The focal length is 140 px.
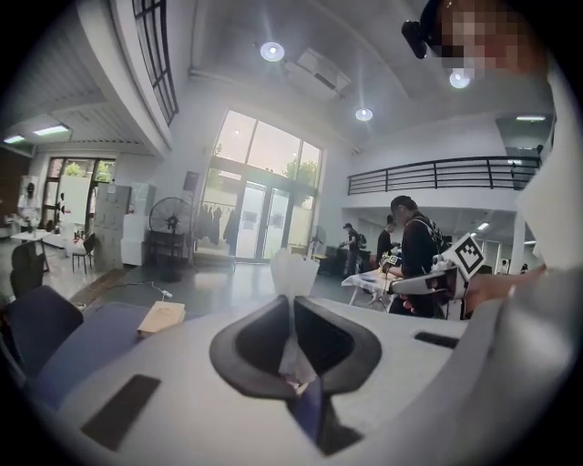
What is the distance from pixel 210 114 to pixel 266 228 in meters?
3.650

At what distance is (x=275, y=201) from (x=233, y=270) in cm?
238.0

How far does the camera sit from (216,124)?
2.810m

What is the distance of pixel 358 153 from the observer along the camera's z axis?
5030 millimetres

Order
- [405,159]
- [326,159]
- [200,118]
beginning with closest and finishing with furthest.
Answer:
[200,118], [405,159], [326,159]

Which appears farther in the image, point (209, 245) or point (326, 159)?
point (326, 159)

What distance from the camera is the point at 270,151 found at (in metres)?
3.954

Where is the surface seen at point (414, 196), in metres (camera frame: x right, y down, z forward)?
(3.642, -1.006, 3.174)

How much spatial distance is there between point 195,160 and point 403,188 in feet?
19.193

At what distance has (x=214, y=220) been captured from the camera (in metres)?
3.077

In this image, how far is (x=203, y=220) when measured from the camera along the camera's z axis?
2.930 metres

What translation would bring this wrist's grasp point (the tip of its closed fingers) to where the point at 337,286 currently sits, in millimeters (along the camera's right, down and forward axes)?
(1246, 1438, 3278)

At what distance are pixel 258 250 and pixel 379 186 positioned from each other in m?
4.656

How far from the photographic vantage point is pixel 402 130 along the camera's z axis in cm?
341.7

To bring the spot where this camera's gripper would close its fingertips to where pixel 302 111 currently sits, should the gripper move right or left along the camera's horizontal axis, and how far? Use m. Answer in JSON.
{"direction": "right", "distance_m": 0.400}

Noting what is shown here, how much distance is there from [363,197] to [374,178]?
81.5 centimetres

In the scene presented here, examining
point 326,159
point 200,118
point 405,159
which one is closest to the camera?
point 200,118

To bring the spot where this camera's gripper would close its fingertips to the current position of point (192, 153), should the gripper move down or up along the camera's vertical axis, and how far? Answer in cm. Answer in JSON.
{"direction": "up", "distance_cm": 190.4}

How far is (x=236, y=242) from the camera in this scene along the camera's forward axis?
145.99 inches

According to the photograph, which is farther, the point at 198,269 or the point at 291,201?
the point at 291,201

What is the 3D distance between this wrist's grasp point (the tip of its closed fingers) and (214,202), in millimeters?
3614

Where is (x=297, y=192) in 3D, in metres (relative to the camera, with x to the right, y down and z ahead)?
(0.247, -1.299, 4.606)

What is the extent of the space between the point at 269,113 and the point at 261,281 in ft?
16.407

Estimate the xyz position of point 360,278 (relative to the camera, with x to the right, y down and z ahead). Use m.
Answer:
(0.921, 0.644, 1.637)

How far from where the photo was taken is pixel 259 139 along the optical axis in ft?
12.215

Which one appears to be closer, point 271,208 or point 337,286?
point 337,286

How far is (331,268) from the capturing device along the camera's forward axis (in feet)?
14.331
